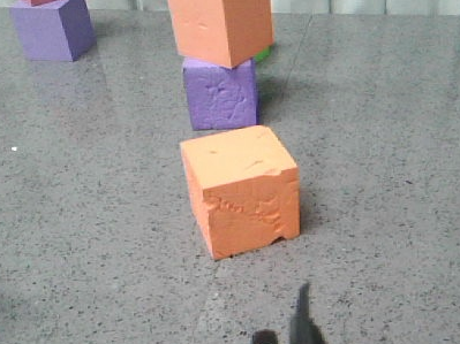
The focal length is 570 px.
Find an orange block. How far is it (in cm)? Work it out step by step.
Location: (241, 172)
Edges: (231, 131), (258, 246)
Apparent size = √((258 − 231)² + (246 − 131)²) = 118 px
Physical size ≈ 8.0 cm
Distance from the camera = focal length × physical size ÷ apparent size = 570 × 8.0 ÷ 118 = 38.6 cm
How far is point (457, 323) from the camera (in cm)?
32.6
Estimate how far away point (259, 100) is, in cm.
54.5
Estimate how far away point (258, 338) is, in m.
0.109
